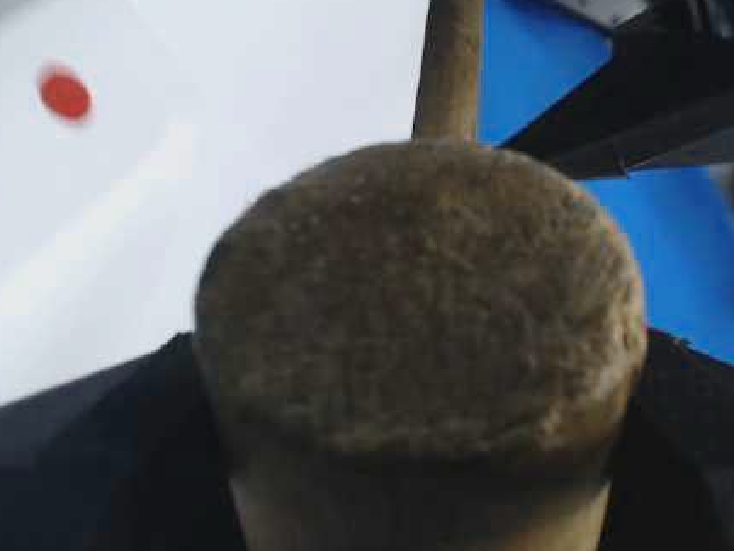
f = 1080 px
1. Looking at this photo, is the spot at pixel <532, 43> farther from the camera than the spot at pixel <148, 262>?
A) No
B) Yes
B)
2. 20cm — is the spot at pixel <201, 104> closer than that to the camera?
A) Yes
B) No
B)
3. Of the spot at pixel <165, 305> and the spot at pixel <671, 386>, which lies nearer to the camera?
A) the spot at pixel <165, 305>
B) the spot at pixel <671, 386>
B)
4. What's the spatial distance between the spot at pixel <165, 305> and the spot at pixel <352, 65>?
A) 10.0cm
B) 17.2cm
B)
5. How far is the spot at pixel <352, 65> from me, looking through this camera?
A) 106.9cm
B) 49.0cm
B)
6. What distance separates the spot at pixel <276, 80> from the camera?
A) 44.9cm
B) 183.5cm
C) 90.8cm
A)
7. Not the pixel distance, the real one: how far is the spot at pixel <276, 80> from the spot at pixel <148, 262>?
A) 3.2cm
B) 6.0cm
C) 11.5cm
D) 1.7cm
C)
